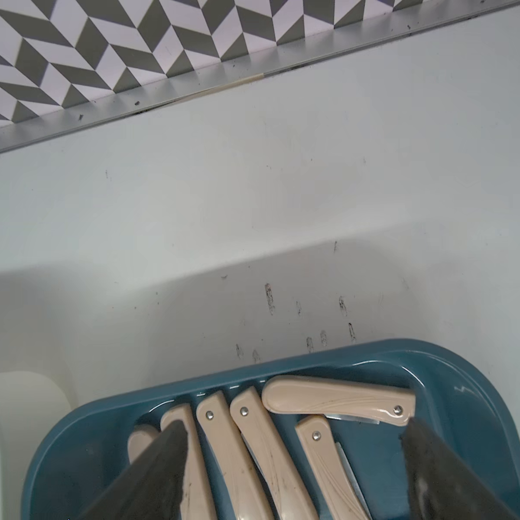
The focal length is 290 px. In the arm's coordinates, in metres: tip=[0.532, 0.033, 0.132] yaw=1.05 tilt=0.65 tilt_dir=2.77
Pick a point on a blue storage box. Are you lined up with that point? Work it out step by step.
Blue storage box: at (473, 388)
Spot straight below the gripper: (293, 377)
Offset right in the image ≈ 0.088 m
Offset up in the image ≈ 0.005 m (measured parallel to the ground, though from here the point appears below the landing spot)
Image right, in the arm's axes = (cos(yaw), sin(yaw)) = (cos(1.05), sin(1.05)) = (0.498, 0.867)
Image up, in the arm's axes = (-sin(yaw), cos(yaw)) = (-0.867, 0.498)
Move = offset right · image right + offset up · image up = 0.088 · (0.498, 0.867) + 0.005 · (-0.867, 0.498) = (0.039, 0.079) m
Goal = tip + move = (0.532, 0.033) + (0.039, 0.079) = (0.571, 0.112) m
Distance to move = √(0.039² + 0.079²) = 0.088 m
Lined up (within 0.02 m)? 0.088 ≥ 0.02, so no
